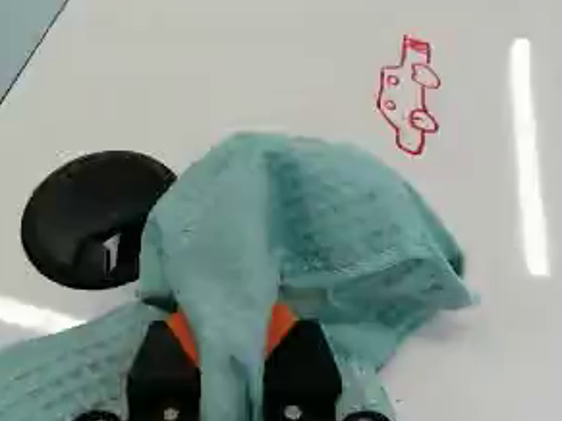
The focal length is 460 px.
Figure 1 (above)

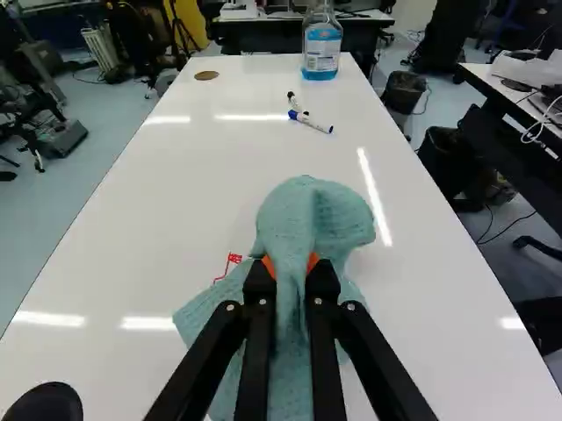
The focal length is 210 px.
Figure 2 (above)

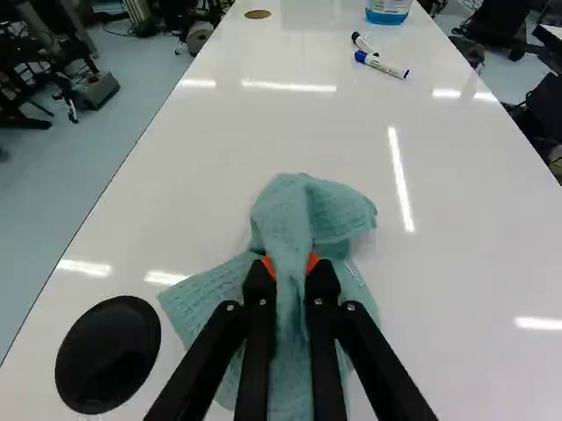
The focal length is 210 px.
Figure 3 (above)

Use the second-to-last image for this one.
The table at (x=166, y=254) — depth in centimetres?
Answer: roughly 28.4 cm
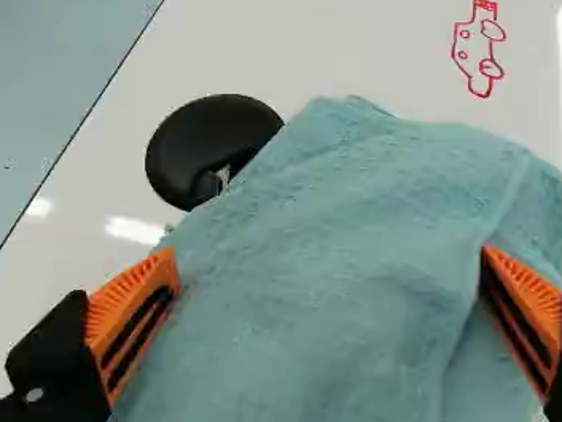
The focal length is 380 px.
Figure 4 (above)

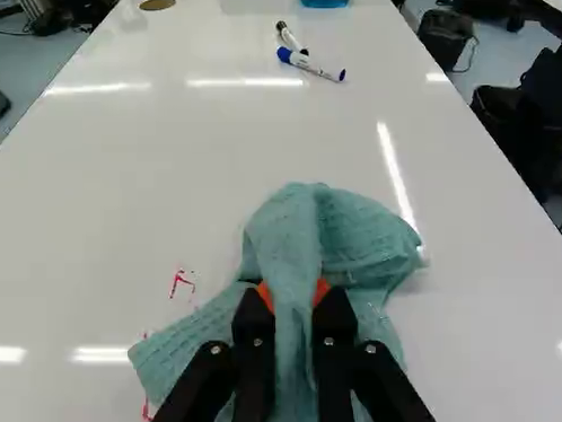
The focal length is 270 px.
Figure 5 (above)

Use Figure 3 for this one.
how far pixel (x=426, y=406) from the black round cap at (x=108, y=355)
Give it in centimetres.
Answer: roughly 20.7 cm
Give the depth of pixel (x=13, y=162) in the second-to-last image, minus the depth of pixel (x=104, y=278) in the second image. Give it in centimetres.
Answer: 97.2 cm
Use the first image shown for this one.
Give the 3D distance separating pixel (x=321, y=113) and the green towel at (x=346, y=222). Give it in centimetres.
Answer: roughly 11.3 cm
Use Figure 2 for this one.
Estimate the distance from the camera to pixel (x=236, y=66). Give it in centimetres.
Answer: roughly 71.9 cm
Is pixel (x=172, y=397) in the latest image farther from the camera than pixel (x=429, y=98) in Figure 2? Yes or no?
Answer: no
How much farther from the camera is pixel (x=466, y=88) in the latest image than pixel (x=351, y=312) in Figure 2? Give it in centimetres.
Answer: 177.0 cm
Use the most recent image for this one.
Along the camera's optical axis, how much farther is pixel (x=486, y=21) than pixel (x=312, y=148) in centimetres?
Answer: roughly 232.3 cm
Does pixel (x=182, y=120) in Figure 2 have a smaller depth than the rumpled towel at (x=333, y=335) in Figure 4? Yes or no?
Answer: no
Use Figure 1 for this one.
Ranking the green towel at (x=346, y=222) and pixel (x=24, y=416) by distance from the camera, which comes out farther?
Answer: the green towel at (x=346, y=222)
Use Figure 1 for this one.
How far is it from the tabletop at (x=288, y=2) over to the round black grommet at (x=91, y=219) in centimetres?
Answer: roughly 23.4 cm
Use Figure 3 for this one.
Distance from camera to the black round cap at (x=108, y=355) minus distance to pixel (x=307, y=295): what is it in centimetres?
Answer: roughly 3.1 cm
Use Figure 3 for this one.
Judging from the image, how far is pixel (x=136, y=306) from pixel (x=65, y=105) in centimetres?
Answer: roughly 260.1 cm
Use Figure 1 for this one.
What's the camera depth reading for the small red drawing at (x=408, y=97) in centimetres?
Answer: roughly 30.9 cm
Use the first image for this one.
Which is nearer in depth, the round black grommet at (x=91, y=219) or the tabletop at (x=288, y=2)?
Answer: the round black grommet
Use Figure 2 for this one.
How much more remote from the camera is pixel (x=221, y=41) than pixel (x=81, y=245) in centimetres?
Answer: roughly 189.3 cm
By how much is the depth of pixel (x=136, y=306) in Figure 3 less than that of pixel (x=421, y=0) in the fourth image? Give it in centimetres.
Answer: 10.6 cm
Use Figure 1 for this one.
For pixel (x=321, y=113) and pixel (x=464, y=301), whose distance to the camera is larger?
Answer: pixel (x=321, y=113)
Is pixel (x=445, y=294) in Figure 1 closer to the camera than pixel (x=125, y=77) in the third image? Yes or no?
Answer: yes
